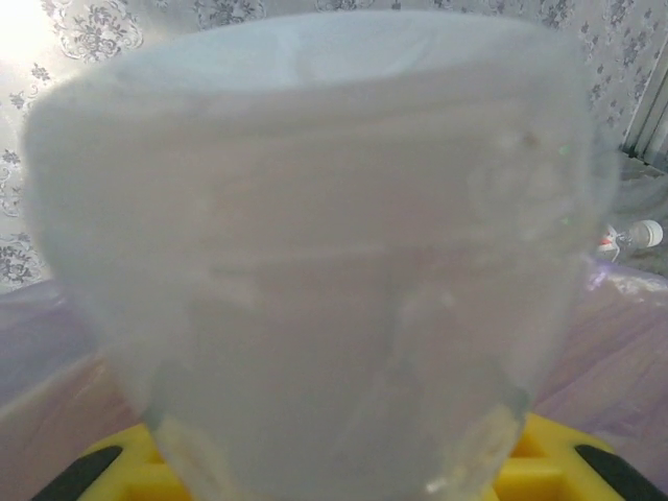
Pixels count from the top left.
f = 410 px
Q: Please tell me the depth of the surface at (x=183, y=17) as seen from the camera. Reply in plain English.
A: Looking through the camera, the surface at (x=183, y=17) is about 367 mm away.
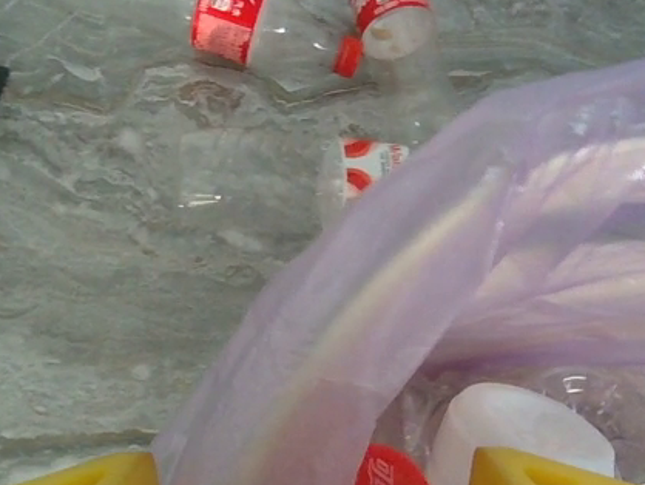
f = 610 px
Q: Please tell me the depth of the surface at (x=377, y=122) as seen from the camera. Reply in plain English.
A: Looking through the camera, the surface at (x=377, y=122) is about 504 mm away.
